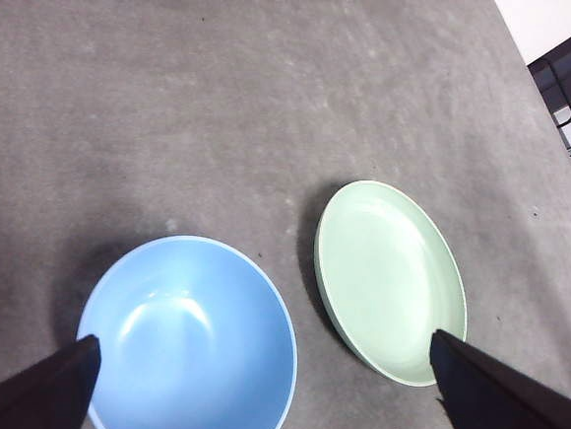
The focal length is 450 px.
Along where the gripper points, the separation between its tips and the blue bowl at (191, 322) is seven inches.
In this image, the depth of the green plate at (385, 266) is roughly eighteen inches.
